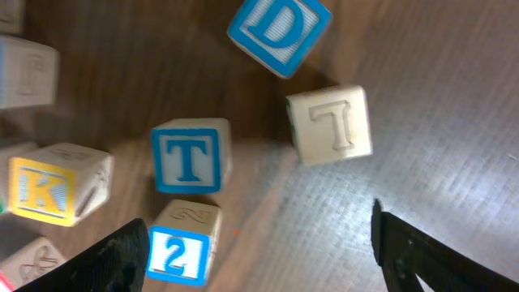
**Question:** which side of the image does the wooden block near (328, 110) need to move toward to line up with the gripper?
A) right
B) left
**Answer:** B) left

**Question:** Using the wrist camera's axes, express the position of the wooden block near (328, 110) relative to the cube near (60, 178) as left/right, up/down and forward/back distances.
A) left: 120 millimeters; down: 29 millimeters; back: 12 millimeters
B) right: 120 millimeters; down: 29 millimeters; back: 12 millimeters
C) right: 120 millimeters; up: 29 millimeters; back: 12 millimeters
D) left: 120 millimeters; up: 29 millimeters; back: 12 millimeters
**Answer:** C) right: 120 millimeters; up: 29 millimeters; back: 12 millimeters

